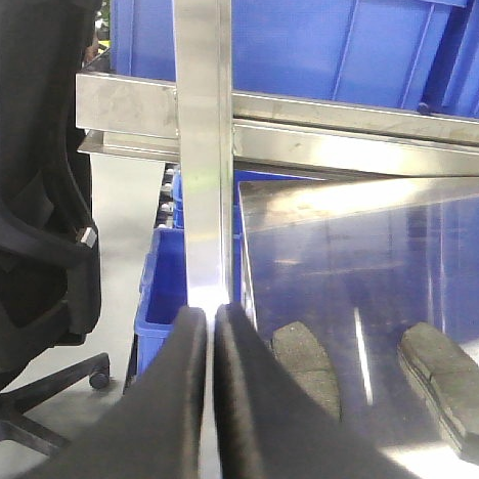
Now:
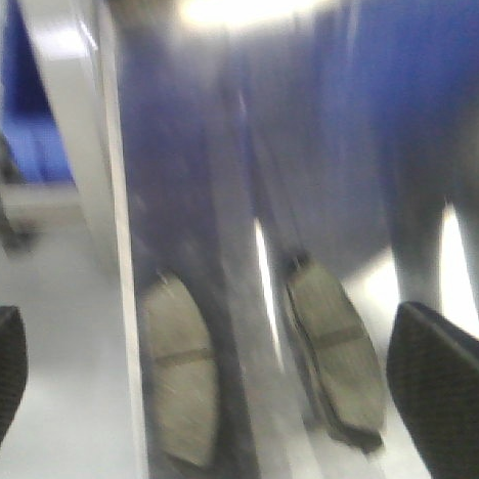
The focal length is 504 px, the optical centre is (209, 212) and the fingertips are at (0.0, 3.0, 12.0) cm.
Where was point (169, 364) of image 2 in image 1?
[296, 375]
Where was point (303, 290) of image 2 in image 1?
[413, 339]
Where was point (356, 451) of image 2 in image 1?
out of view
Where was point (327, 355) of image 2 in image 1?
[442, 381]
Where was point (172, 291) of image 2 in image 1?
[295, 328]
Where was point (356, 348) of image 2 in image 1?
[472, 378]
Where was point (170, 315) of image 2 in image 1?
[294, 343]
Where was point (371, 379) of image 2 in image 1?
out of view
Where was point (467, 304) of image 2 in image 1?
out of view
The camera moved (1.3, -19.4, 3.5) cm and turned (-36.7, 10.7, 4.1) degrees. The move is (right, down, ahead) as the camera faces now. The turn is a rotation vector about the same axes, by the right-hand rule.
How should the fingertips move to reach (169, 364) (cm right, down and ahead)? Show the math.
Same point in image 1: (296, 375)
Lens distortion: small
Without the rotation = (296, 375) rotated by (36.7, -10.7, -4.1) degrees = (197, 37)
Disparity in y = 37 − 364 = -327 px
Pixels from centre = 37 − 212 = -175 px
Depth = (focal length × move down − pixels from centre × move ahead) / disparity = (504 × (-19.4) − (-175) × 3.5) / (-327) = (-9777.6 − (-612.5)) / (-327) = -9165.1 / (-327) = 28.0 cm
Right of the camera = (x − centre x) × depth / focal length = (169 − 209) × 28.0 / 504 = -2.2 cm
Down from the camera = (y − centre y) × depth / focal length = (364 − 212) × 28.0 / 504 = 8.4 cm
Offset = (right, down, depth) − fingertips = (-2.2, 8.4, 28.0) − (0.0, 3.0, 12.0) = (-2.2, 5.4, 16.0) cm
Would closing now pinch that exact spot? no
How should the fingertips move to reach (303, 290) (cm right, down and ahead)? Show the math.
Same point in image 1: (413, 339)
Lens distortion: small
Without the rotation = (413, 339) rotated by (36.7, -10.7, -4.1) degrees = (312, -8)
Disparity in y = -8 − 290 = -298 px
Pixels from centre = -8 − 212 = -220 px
Depth = (focal length × move down − pixels from centre × move ahead) / disparity = (504 × (-19.4) − (-220) × 3.5) / (-298) = (-9777.6 − (-770)) / (-298) = -9007.6 / (-298) = 30.2 cm
Right of the camera = (x − centre x) × depth / focal length = (303 − 209) × 30.2 / 504 = 5.6 cm
Down from the camera = (y − centre y) × depth / focal length = (290 − 212) × 30.2 / 504 = 4.7 cm
Offset = (right, down, depth) − fingertips = (5.6, 4.7, 30.2) − (0.0, 3.0, 12.0) = (5.6, 1.7, 18.2) cm
Would closing now pinch that exact spot? no
